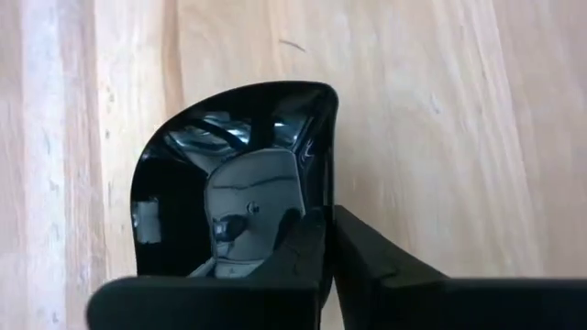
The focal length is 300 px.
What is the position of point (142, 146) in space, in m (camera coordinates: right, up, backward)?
(-0.071, 0.010, -0.137)

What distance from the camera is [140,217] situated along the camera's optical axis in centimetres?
11.5

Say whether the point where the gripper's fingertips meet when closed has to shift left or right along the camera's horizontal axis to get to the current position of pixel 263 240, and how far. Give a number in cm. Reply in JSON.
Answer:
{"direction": "left", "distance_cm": 2.2}

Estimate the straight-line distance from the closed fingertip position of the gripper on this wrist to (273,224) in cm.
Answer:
1.9

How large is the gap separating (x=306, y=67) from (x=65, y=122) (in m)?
0.12

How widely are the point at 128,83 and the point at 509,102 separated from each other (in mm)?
162

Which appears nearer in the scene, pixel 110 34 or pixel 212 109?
pixel 212 109

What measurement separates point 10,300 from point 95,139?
0.09 m

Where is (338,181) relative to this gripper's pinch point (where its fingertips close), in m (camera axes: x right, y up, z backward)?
(0.007, 0.013, -0.008)

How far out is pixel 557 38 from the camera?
0.342 ft

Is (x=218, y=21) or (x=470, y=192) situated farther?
(x=218, y=21)

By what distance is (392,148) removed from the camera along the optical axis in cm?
11.4

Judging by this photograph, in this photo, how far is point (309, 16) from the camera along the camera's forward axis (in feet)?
0.41

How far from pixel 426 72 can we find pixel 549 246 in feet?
0.24

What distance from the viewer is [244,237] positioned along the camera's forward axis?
111 millimetres

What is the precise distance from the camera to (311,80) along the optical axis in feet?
0.40

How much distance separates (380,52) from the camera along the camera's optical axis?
0.384 ft

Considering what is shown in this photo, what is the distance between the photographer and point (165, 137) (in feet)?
0.37

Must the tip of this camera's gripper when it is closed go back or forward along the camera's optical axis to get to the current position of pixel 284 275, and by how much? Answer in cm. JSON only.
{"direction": "back", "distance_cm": 5.1}

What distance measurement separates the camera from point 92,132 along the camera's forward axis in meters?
0.14

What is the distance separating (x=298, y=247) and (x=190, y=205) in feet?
0.19

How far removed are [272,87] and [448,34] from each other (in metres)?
0.07

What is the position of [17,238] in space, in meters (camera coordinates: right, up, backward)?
(-0.141, -0.036, -0.148)

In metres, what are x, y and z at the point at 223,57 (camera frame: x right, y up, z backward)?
(-0.032, 0.049, -0.131)
